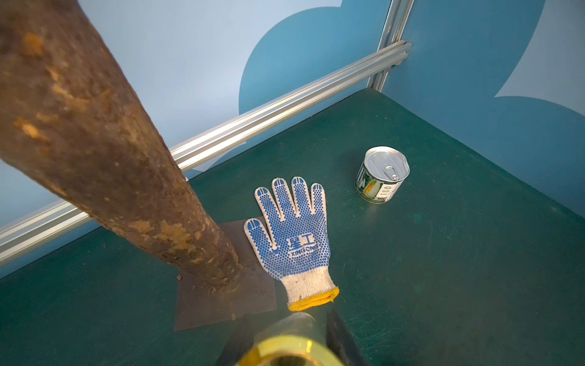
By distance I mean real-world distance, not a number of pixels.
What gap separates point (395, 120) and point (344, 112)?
121 mm

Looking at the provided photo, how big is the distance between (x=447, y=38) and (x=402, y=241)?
1.306 feet

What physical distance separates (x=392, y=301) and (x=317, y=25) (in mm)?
437

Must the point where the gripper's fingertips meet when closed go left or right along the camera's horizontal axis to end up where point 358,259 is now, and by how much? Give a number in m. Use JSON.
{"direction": "right", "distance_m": 0.109}

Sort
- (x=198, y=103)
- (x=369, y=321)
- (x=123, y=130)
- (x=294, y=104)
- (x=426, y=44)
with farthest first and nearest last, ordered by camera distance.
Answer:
(x=426, y=44)
(x=294, y=104)
(x=198, y=103)
(x=369, y=321)
(x=123, y=130)

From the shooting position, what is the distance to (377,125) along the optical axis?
1.546 ft

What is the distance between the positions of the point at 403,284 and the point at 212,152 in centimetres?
35.7

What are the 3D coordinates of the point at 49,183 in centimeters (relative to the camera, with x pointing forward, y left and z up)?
(8.4, 9.8, 0.6)

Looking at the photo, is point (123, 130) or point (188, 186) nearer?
point (123, 130)

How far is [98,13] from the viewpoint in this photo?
214 millimetres

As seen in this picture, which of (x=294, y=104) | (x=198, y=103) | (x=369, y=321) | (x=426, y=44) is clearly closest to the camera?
(x=369, y=321)

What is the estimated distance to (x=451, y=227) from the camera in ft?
1.139

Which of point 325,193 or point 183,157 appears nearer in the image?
point 183,157

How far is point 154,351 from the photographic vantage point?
261 mm

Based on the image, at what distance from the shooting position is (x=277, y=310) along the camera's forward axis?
0.922 feet

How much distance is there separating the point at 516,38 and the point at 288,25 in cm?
38.1

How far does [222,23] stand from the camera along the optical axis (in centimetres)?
27.8

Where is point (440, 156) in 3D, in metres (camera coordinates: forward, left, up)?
(0.427, -0.318, 0.084)

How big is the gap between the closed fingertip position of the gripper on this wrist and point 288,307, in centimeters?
20.4

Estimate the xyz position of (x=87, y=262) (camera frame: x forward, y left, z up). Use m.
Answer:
(0.318, 0.313, -0.091)

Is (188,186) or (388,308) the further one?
(388,308)

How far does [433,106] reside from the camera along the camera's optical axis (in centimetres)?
48.5

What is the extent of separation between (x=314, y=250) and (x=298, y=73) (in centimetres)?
31.3

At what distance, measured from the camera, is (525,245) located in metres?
0.332

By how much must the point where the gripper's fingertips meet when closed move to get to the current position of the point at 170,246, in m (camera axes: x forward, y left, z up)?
(0.059, 0.089, 0.017)

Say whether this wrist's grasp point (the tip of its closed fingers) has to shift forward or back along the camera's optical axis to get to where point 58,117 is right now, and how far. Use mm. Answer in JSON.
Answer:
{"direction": "back", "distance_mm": 27}

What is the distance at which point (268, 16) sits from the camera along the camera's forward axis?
0.307 metres
